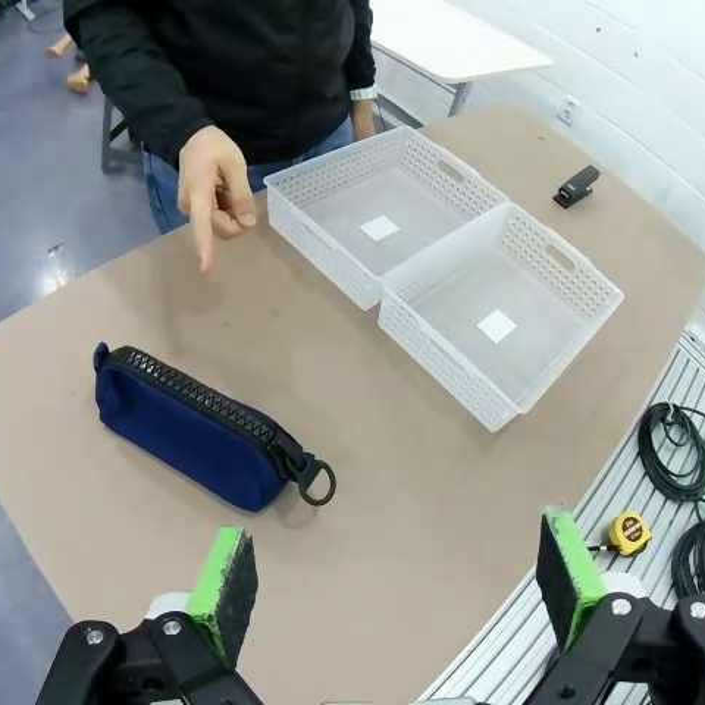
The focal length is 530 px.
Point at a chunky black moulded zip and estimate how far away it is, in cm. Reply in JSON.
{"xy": [297, 466], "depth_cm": 45.1}
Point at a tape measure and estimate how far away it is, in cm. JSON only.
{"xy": [630, 535], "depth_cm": 66.6}
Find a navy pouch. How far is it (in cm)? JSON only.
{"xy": [203, 448], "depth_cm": 48.1}
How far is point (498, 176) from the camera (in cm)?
88.2
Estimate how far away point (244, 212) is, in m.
0.518
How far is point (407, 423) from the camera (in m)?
0.574
